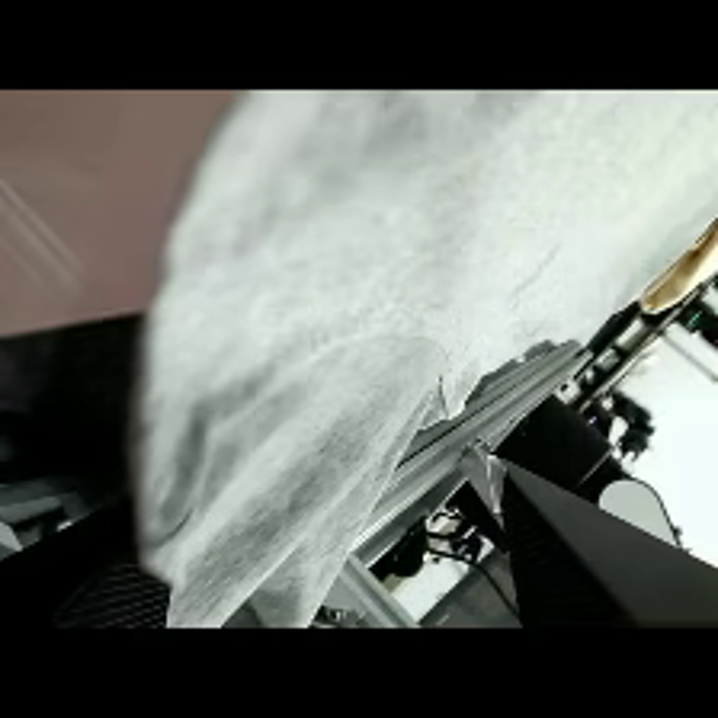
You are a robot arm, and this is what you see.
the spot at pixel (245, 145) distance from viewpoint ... 0.138 m
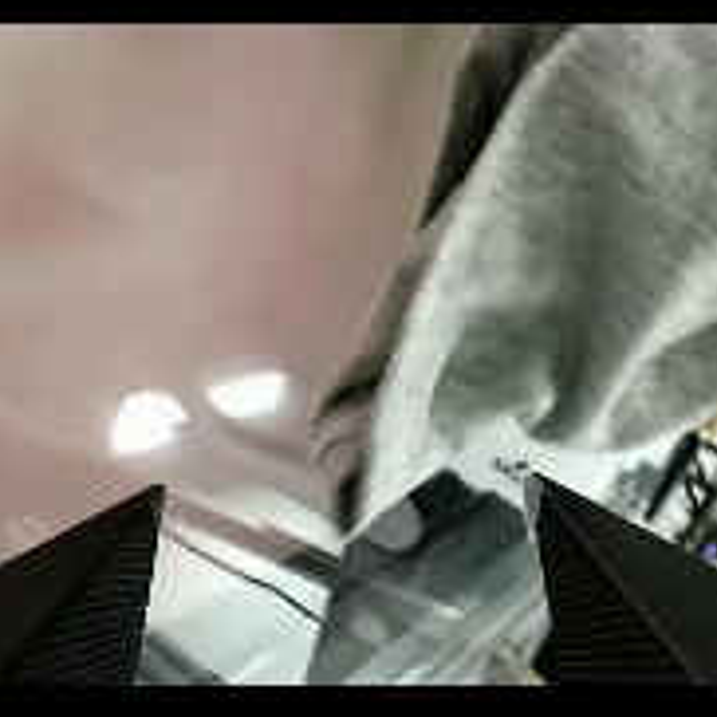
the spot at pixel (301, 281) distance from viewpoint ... 0.239 m
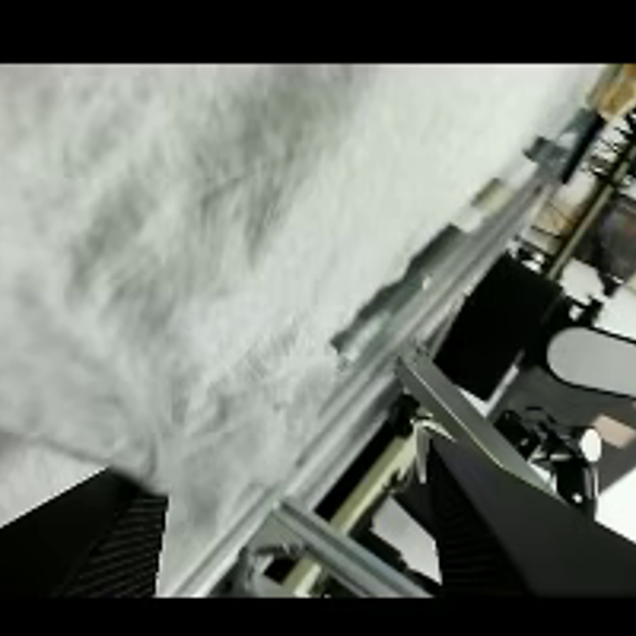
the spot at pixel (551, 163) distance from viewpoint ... 0.909 m
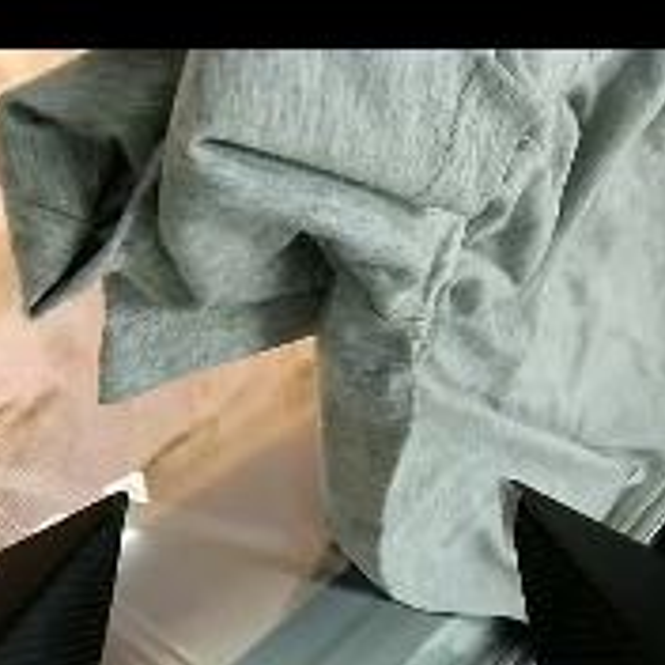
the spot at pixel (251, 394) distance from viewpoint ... 0.328 m
